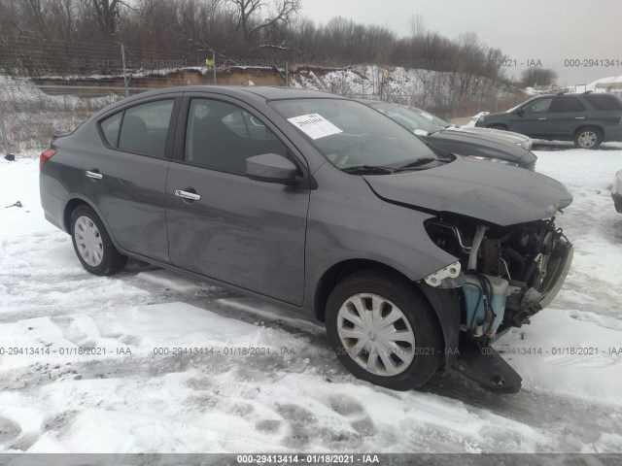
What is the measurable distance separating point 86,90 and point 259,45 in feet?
69.9

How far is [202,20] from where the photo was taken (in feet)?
95.8

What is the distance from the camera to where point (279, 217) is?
280 centimetres

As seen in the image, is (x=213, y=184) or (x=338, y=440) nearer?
(x=338, y=440)

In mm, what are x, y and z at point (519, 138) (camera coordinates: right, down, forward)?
(3562, -1619, 7602)

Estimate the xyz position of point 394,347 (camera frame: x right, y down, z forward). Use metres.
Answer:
(0.47, 0.65, 2.54)

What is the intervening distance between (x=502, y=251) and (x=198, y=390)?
6.60 feet

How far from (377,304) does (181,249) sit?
166 centimetres

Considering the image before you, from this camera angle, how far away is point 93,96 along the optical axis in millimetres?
16656

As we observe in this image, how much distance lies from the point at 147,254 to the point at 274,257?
1.42 m

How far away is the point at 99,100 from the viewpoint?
663 inches

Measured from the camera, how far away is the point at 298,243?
2.74 m

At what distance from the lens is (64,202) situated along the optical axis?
168 inches

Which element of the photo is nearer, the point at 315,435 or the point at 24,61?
the point at 315,435

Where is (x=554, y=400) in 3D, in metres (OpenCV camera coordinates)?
(1.41, 0.97, 2.57)

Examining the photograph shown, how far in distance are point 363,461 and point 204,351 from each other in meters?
1.33

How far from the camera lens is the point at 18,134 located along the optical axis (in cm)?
1230

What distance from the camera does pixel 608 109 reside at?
41.2 ft

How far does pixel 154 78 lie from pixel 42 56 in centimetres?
552

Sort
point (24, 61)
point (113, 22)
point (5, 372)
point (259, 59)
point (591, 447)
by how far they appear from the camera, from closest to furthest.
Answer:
point (591, 447) → point (5, 372) → point (24, 61) → point (113, 22) → point (259, 59)

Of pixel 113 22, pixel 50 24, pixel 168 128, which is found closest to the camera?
pixel 168 128

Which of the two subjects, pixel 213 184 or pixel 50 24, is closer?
pixel 213 184

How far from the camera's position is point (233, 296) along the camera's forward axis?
3822mm
